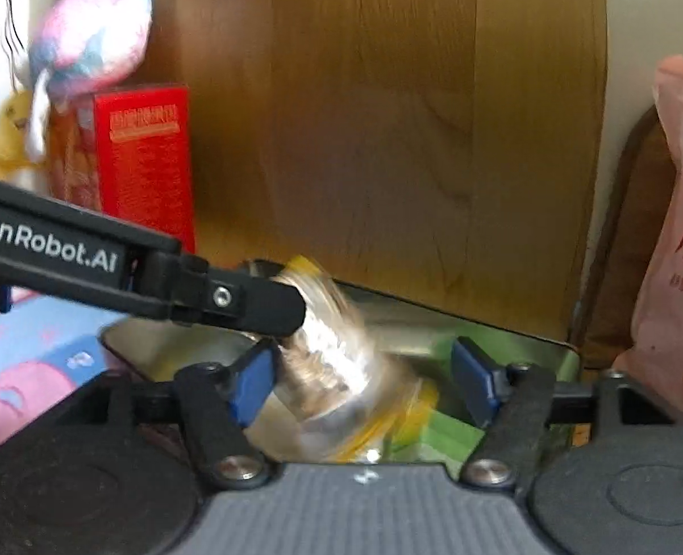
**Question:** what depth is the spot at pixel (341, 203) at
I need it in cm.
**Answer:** 35.8

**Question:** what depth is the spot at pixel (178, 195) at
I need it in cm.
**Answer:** 38.4

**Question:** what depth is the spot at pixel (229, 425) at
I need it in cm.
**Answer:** 7.3

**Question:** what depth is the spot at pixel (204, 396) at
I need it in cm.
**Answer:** 8.4

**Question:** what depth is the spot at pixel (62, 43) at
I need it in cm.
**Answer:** 28.8

